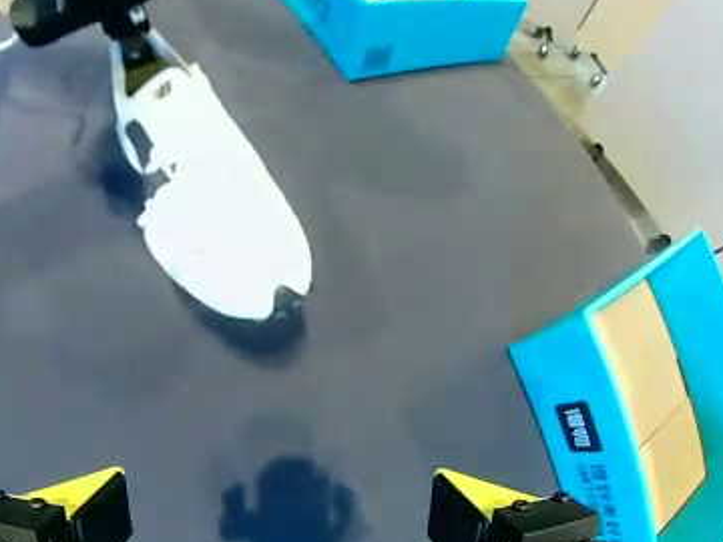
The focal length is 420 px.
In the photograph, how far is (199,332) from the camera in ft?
1.311

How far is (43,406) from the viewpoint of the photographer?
334 mm

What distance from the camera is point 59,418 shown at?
33.4cm

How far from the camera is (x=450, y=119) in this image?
57.2 centimetres

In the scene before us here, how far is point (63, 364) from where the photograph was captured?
356mm

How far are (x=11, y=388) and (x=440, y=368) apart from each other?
0.476 metres

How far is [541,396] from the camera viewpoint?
415 mm

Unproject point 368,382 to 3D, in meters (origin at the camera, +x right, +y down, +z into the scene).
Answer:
(0.009, 0.111, 0.415)

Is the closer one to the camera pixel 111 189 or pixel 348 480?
pixel 348 480

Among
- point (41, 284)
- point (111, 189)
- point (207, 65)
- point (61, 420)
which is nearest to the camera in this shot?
point (61, 420)

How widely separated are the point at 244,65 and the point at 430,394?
503mm

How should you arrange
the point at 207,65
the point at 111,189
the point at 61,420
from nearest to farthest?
the point at 61,420 → the point at 111,189 → the point at 207,65

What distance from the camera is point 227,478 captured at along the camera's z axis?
1.155 feet

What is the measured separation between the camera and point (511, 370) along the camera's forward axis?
45.0 cm

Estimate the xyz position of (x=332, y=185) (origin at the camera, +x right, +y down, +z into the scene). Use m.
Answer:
(-0.032, -0.101, 0.492)

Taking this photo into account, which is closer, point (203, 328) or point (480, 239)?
point (203, 328)

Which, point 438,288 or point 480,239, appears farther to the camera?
point 480,239

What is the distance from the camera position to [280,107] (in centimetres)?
52.5

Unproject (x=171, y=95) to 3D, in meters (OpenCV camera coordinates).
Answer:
(-0.137, -0.139, 0.280)

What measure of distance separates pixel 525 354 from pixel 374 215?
22.7 cm

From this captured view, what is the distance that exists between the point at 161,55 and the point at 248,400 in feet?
1.071

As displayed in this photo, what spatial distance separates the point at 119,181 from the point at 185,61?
23.0 cm

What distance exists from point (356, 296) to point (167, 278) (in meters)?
0.202
